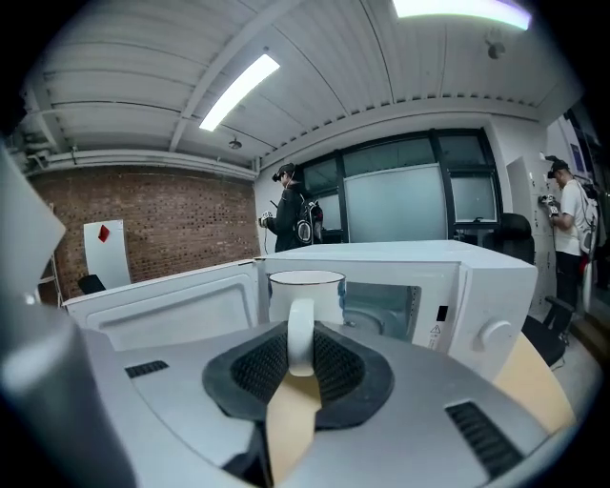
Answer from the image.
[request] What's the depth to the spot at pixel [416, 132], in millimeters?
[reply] 1596
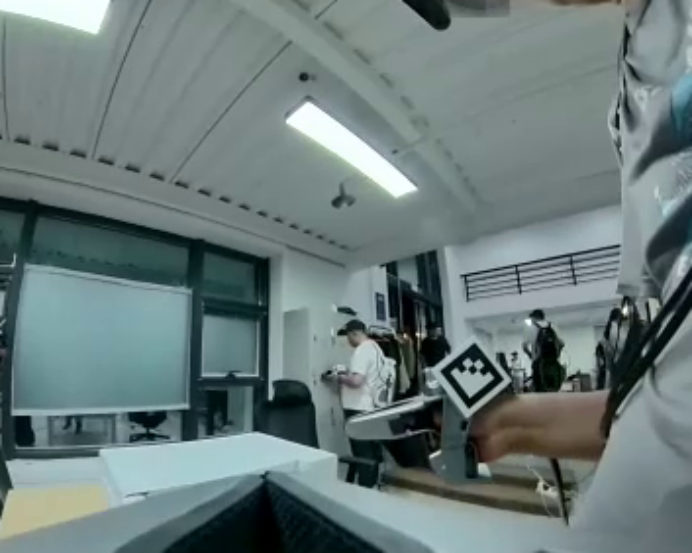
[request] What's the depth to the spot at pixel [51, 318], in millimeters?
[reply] 1672
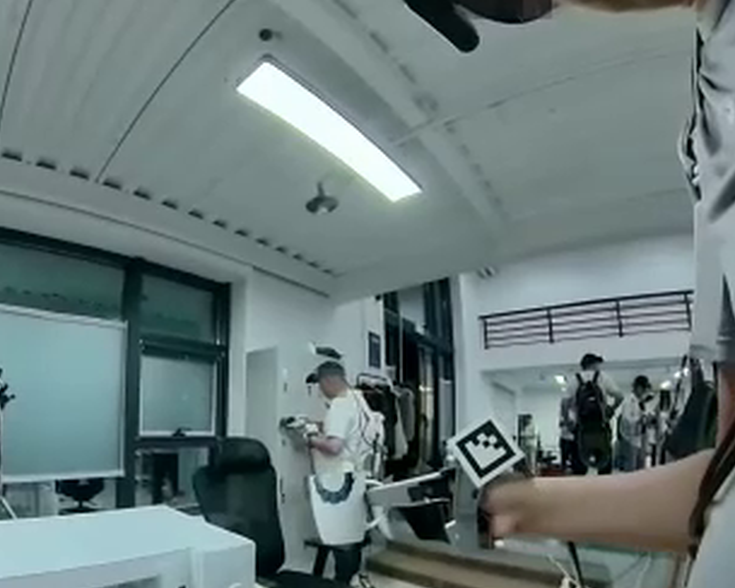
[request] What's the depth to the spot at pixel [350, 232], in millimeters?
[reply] 3469
